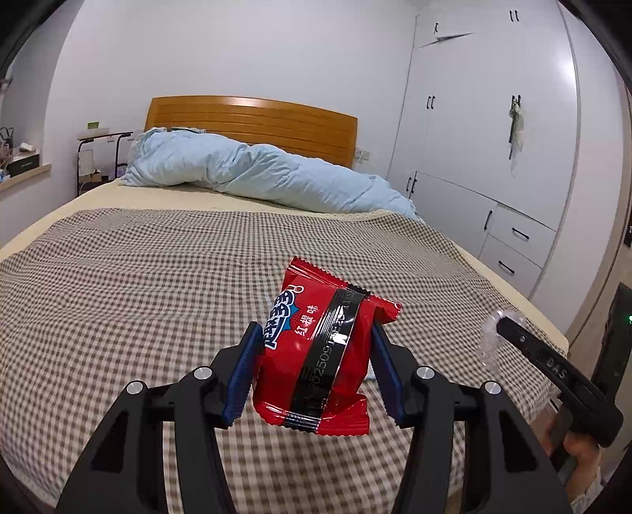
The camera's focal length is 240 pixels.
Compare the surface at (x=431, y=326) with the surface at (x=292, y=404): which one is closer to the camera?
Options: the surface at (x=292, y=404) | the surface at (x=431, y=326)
the surface at (x=292, y=404)
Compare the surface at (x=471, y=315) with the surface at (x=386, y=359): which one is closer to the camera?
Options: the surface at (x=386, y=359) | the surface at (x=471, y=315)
the surface at (x=386, y=359)
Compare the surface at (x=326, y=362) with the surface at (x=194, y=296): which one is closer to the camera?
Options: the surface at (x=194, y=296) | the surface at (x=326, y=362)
the surface at (x=326, y=362)
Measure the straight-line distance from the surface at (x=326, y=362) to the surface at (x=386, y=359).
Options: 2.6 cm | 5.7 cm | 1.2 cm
2.6 cm
